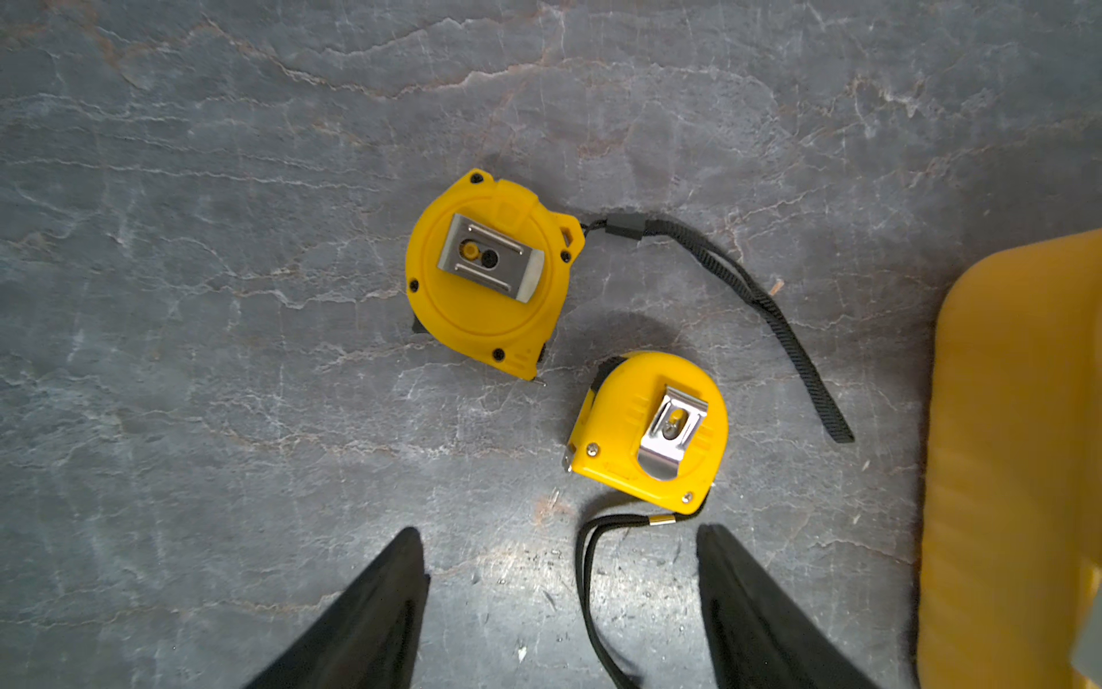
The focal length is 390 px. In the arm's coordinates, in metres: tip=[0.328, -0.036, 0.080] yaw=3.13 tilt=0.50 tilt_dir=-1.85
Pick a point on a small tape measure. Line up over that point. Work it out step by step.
Small tape measure: at (648, 436)
Going straight down, the gripper lands at: (532, 463)
Error right in the picture ≈ 0.043 m
Error up in the picture ≈ 0.014 m
Picture right, in the arm's axes = (cos(yaw), sin(yaw)) = (cos(3.13), sin(3.13)) = (-1.000, 0.012)
Picture up, in the arm's axes = (-sin(yaw), cos(yaw)) = (-0.012, -1.000)
Move = error right · picture right + error up · picture up = 0.043 · (-1.000, 0.012) + 0.014 · (-0.012, -1.000) = (-0.043, -0.013) m
Goal = tip + move = (0.328, -0.036) + (-0.043, -0.013) = (0.285, -0.049) m
Length of the move = √((-0.043)² + (-0.013)²) = 0.045 m
Lined up before the move (within 0.02 m)? 0.045 ≥ 0.02, so no
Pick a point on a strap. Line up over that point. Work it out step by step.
Strap: at (633, 225)
Going straight down, the gripper lands at: (532, 463)
Error right in the picture ≈ 0.042 m
Error up in the picture ≈ 0.093 m
Picture right, in the arm's axes = (cos(yaw), sin(yaw)) = (cos(3.13), sin(3.13)) = (-1.000, 0.012)
Picture up, in the arm's axes = (-sin(yaw), cos(yaw)) = (-0.012, -1.000)
Move = error right · picture right + error up · picture up = 0.042 · (-1.000, 0.012) + 0.093 · (-0.012, -1.000) = (-0.043, -0.092) m
Goal = tip + move = (0.328, -0.036) + (-0.043, -0.092) = (0.285, -0.128) m
Length of the move = √((-0.043)² + (-0.092)²) = 0.102 m
Lined up before the move (within 0.02 m)? 0.102 ≥ 0.02, so no
